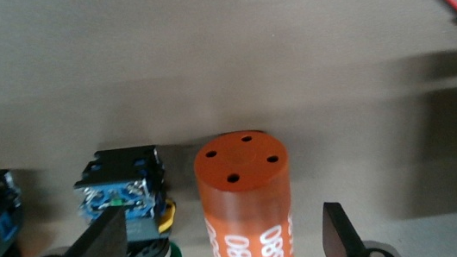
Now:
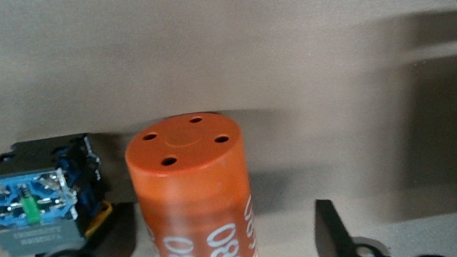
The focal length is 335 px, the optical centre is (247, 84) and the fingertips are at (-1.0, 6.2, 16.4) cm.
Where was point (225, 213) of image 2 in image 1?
[275, 218]
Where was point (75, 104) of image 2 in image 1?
[144, 123]
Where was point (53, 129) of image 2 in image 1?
[126, 141]
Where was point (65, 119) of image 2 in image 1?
[136, 133]
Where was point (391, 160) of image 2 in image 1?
[405, 170]
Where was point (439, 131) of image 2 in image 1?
[449, 146]
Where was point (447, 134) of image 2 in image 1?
[456, 148]
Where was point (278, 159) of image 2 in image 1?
[311, 168]
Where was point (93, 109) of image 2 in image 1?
[159, 126]
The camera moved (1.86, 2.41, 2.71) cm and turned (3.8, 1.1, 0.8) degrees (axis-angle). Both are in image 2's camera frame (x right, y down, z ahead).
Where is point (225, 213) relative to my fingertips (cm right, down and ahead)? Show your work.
Same point in image 1: (275, 218)
Lens distortion: small
Corrected for the turn = (275, 218) rotated by (-3.8, -1.1, -0.8) degrees = (271, 244)
Shift in x = 271 - 225 = 46 px
Pixels from centre = 271 - 247 = 24 px
Depth = (focal length * move right - pixels from centre * move ahead) / shift = (335 * 1.86 - 24 * 2.71) / 46 = (623.1 - 65.04) / 46 = 558.06 / 46 = 12.1 cm
Right of the camera = (x - centre x) * depth / focal length = (225 - 247) * 12.1 / 335 = -0.8 cm
Down from the camera = (y - centre y) * depth / focal length = (213 - 84) * 12.1 / 335 = 4.7 cm
From the fingertips = (right, down, depth) - fingertips = (-0.8, 4.7, 12.1) - (-1.0, 6.2, 16.4) = (0.2, -1.5, -4.3) cm
Would the fingertips close on that exact spot? no
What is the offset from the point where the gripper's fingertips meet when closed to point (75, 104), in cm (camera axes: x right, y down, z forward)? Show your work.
Same point in image 1: (144, 123)
Lens distortion: small
Corrected for the turn = (144, 123) rotated by (-3.8, -1.1, -0.8) degrees = (137, 148)
Shift in x = 137 - 75 = 62 px
Pixels from centre = 137 - 247 = -110 px
Depth = (focal length * move right - pixels from centre * move ahead) / shift = (335 * 1.86 - (-110) * 2.71) / 62 = (623.1 - (-298.1)) / 62 = 921.2 / 62 = 14.9 cm
Right of the camera = (x - centre x) * depth / focal length = (75 - 247) * 14.9 / 335 = -7.7 cm
Down from the camera = (y - centre y) * depth / focal length = (104 - 84) * 14.9 / 335 = 0.9 cm
From the fingertips = (right, down, depth) - fingertips = (-7.7, 0.9, 14.9) - (-1.0, 6.2, 16.4) = (-6.7, -5.3, -1.5) cm
Would the fingertips close on that exact spot? no
